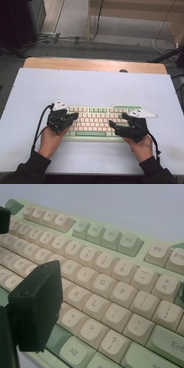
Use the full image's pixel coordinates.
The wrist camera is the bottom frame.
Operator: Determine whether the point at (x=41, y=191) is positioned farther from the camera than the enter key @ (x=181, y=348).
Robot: yes
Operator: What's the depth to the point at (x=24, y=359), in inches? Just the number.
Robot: 6.6
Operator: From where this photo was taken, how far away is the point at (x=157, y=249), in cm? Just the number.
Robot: 15.1
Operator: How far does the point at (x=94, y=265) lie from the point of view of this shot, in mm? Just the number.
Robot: 167
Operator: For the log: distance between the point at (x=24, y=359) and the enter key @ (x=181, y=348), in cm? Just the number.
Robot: 12.9
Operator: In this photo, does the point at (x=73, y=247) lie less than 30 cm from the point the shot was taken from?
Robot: yes
